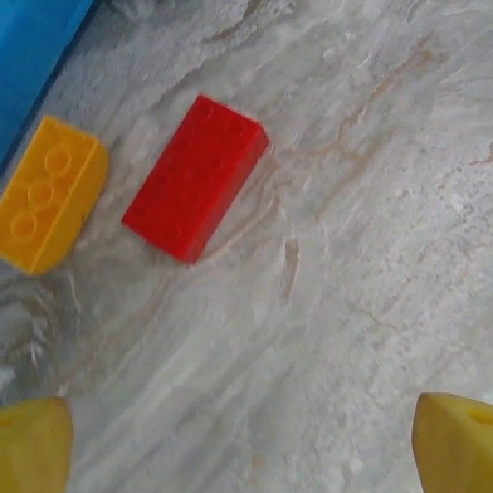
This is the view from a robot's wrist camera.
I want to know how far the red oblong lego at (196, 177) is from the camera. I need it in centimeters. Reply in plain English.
The distance between the lens and the red oblong lego at (196, 177) is 19.9 centimeters.
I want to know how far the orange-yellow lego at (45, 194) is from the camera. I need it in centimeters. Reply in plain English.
The distance between the lens and the orange-yellow lego at (45, 194) is 21.6 centimeters.
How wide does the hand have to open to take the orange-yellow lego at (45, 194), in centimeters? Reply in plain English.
The orange-yellow lego at (45, 194) has a width of 3.7 centimeters.
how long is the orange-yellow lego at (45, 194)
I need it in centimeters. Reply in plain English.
End to end, the orange-yellow lego at (45, 194) spans about 6.4 centimeters.
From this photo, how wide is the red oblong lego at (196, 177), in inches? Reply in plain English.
In reality, the red oblong lego at (196, 177) is 1.4 inches wide.
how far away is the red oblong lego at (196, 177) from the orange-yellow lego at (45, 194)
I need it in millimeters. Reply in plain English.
A string stretched from the orange-yellow lego at (45, 194) to the red oblong lego at (196, 177) would measure 70 millimeters.
